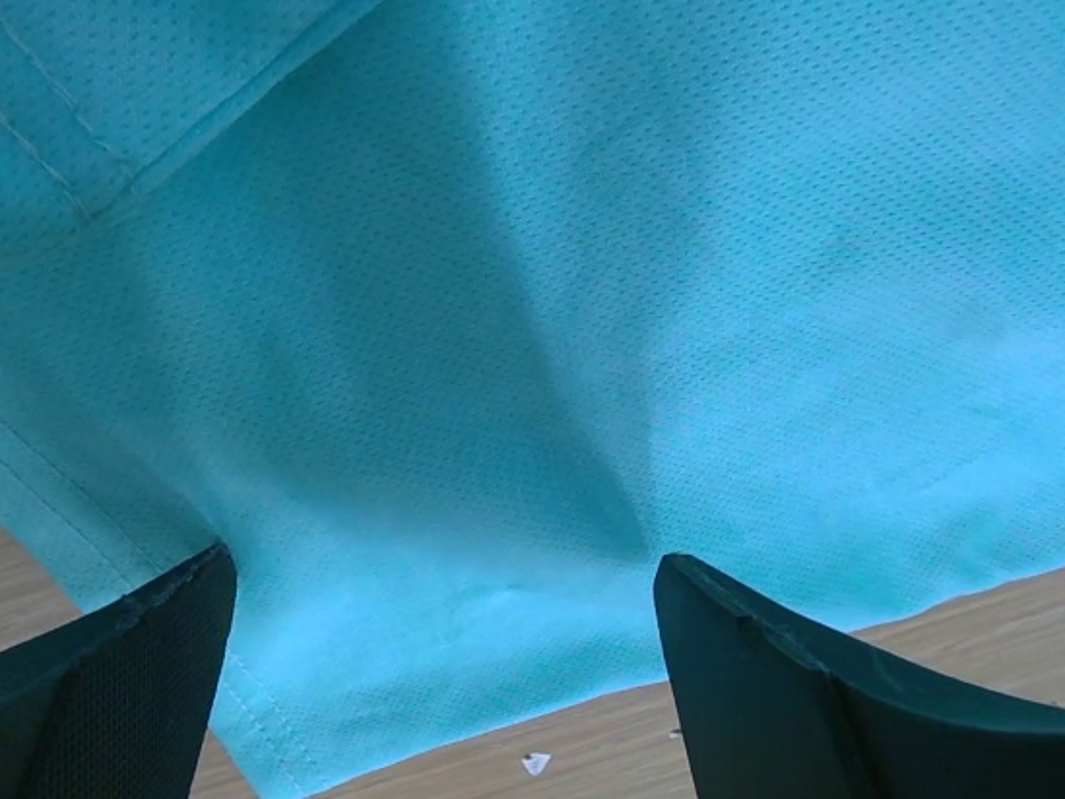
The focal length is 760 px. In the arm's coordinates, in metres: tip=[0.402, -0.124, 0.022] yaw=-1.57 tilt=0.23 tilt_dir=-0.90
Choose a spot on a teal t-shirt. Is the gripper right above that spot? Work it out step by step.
Teal t-shirt: pixel (468, 309)
Spot straight below the gripper: (443, 532)
Gap right in the image ≈ 0.004 m
Gap up in the image ≈ 0.052 m
Image right, in the arm's axes = (cos(yaw), sin(yaw)) = (cos(-1.57), sin(-1.57)) = (0.001, -1.000)
Image up, in the arm's axes = (-sin(yaw), cos(yaw)) = (1.000, 0.001)
Move = gap right * image right + gap up * image up = 0.004 * (0.001, -1.000) + 0.052 * (1.000, 0.001) = (0.052, -0.004) m
Goal = tip + move = (0.402, -0.124) + (0.052, -0.004) = (0.454, -0.128) m
Distance to move = sqrt(0.052^2 + (-0.004)^2) = 0.052 m
Lined up (within 0.02 m)? 0.052 >= 0.02, so no
